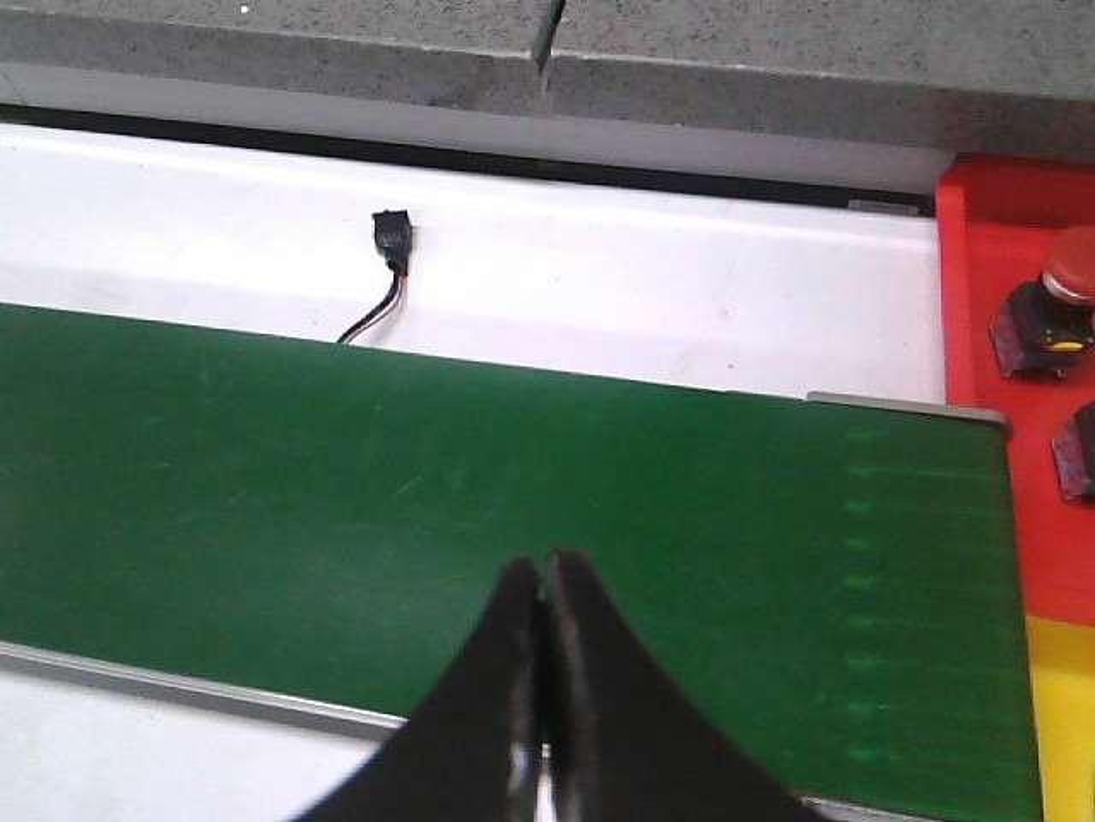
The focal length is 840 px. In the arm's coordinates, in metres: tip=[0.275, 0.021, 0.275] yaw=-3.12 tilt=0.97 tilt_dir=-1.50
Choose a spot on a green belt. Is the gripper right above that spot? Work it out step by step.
Green belt: at (428, 497)
Where the gripper would land: below the image
Error right in the image ≈ -0.066 m
Error up in the image ≈ 0.115 m
Image right, in the arm's axes = (cos(yaw), sin(yaw)) = (cos(-3.12), sin(-3.12)) = (-1.000, -0.022)
Image up, in the arm's axes = (-sin(yaw), cos(yaw)) = (0.022, -1.000)
Move = error right × image right + error up × image up = -0.066 × (-1.000, -0.022) + 0.115 × (0.022, -1.000) = (0.069, -0.114) m
Goal = tip + move = (0.275, 0.021) + (0.069, -0.114) = (0.344, -0.093) m
Distance to move = √(0.069² + (-0.114)²) = 0.133 m
Lined up (within 0.02 m)? 0.133 ≥ 0.02, so no
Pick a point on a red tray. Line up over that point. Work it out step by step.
Red tray: at (986, 343)
Where the gripper would land: below the image
Error right in the image ≈ 0.198 m
Error up in the image ≈ 0.221 m
Image right, in the arm's axes = (cos(yaw), sin(yaw)) = (cos(-3.12), sin(-3.12)) = (-1.000, -0.022)
Image up, in the arm's axes = (-sin(yaw), cos(yaw)) = (0.022, -1.000)
Move = error right × image right + error up × image up = 0.198 × (-1.000, -0.022) + 0.221 × (0.022, -1.000) = (-0.193, -0.225) m
Goal = tip + move = (0.275, 0.021) + (-0.193, -0.225) = (0.082, -0.204) m
Distance to move = √((-0.193)² + (-0.225)²) = 0.296 m
Lined up to begin with (within 0.02 m)? 0.296 ≥ 0.02, so no
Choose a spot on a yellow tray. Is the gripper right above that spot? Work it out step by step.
Yellow tray: at (1061, 718)
Where the gripper would land: below the image
Error right in the image ≈ 0.179 m
Error up in the image ≈ 0.044 m
Image right, in the arm's axes = (cos(yaw), sin(yaw)) = (cos(-3.12), sin(-3.12)) = (-1.000, -0.022)
Image up, in the arm's axes = (-sin(yaw), cos(yaw)) = (0.022, -1.000)
Move = error right × image right + error up × image up = 0.179 × (-1.000, -0.022) + 0.044 × (0.022, -1.000) = (-0.178, -0.048) m
Goal = tip + move = (0.275, 0.021) + (-0.178, -0.048) = (0.097, -0.027) m
Distance to move = √((-0.178)² + (-0.048)²) = 0.184 m
Lined up (within 0.02 m)? 0.184 ≥ 0.02, so no
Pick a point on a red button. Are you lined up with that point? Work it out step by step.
Red button: at (1047, 317)
Where the gripper would land: below the image
Error right in the image ≈ 0.207 m
Error up in the image ≈ 0.204 m
Image right, in the arm's axes = (cos(yaw), sin(yaw)) = (cos(-3.12), sin(-3.12)) = (-1.000, -0.022)
Image up, in the arm's axes = (-sin(yaw), cos(yaw)) = (0.022, -1.000)
Move = error right × image right + error up × image up = 0.207 × (-1.000, -0.022) + 0.204 × (0.022, -1.000) = (-0.203, -0.209) m
Goal = tip + move = (0.275, 0.021) + (-0.203, -0.209) = (0.072, -0.188) m
Distance to move = √((-0.203)² + (-0.209)²) = 0.291 m
Lined up (within 0.02 m)? 0.291 ≥ 0.02, so no
